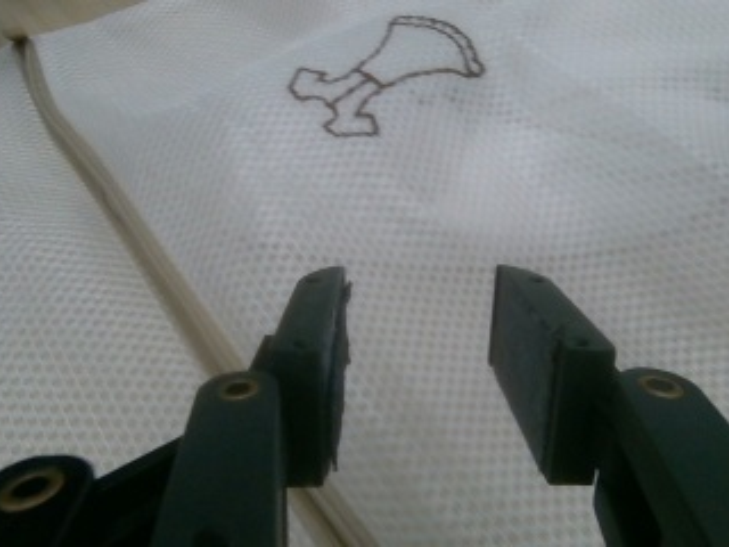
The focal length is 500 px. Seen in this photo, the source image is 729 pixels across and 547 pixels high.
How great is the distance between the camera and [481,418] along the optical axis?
0.516ft

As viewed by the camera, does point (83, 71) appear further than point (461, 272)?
Yes

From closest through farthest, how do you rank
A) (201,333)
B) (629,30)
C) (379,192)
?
(201,333) < (379,192) < (629,30)

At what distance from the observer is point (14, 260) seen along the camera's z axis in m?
0.19

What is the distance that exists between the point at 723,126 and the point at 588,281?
0.10 m

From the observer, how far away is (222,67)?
253 mm

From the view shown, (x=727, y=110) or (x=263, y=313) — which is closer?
(x=263, y=313)

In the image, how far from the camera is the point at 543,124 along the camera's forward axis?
0.683 feet

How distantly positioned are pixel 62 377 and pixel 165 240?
5.9 centimetres

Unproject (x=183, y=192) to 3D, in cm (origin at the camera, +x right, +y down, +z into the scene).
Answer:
(-7.4, -3.3, 20.3)

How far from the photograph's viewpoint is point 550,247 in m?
0.19

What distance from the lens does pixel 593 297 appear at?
0.586 feet

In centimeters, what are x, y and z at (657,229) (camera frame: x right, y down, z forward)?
(11.2, -1.7, 18.6)

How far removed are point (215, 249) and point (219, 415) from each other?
133mm

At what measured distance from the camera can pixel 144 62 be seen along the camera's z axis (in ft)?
0.86

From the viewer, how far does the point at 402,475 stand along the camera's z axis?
0.15 m

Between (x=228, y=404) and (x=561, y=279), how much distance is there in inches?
5.90
